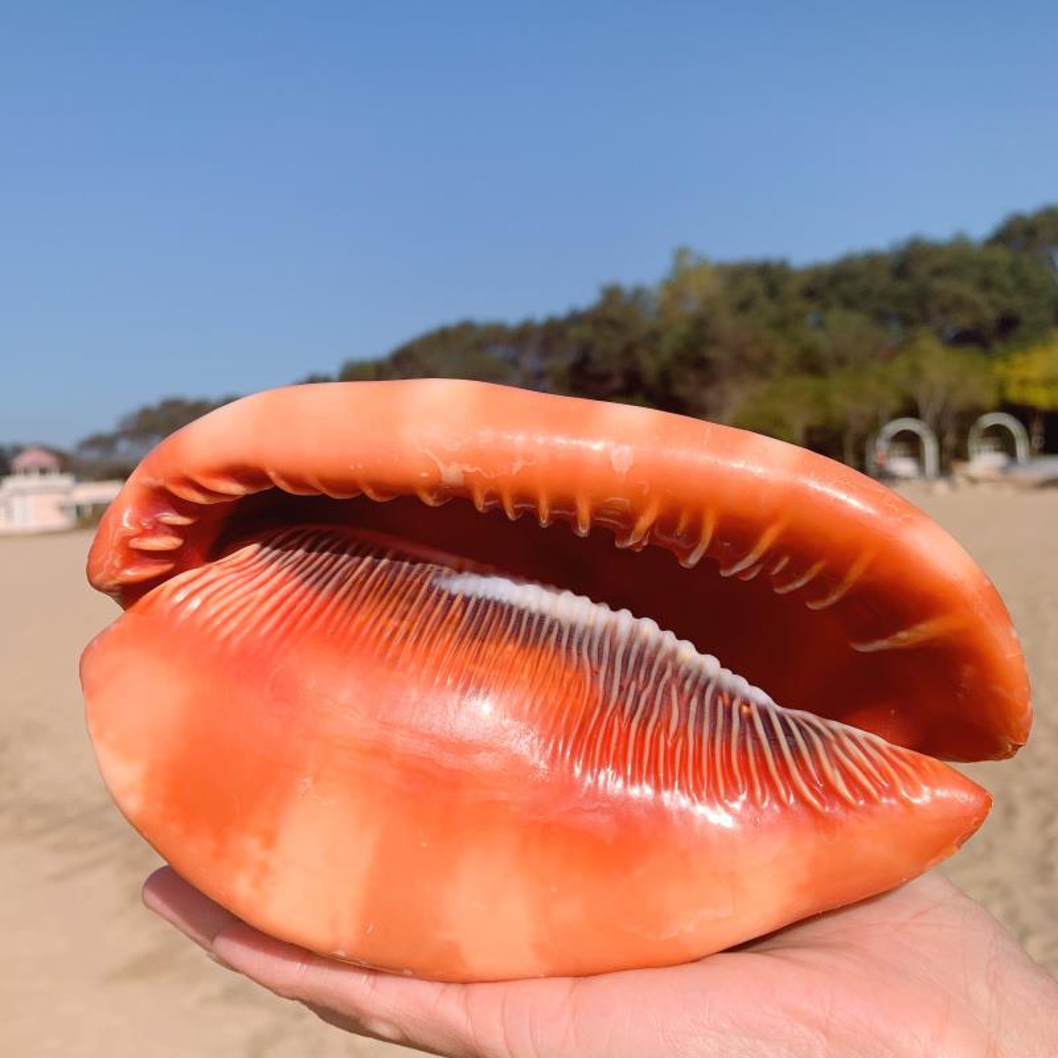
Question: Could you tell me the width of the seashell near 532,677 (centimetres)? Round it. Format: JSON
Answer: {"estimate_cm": 10}

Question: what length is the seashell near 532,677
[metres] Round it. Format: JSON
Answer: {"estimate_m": 0.16}

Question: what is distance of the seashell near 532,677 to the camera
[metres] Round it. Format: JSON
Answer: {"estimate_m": 0.27}

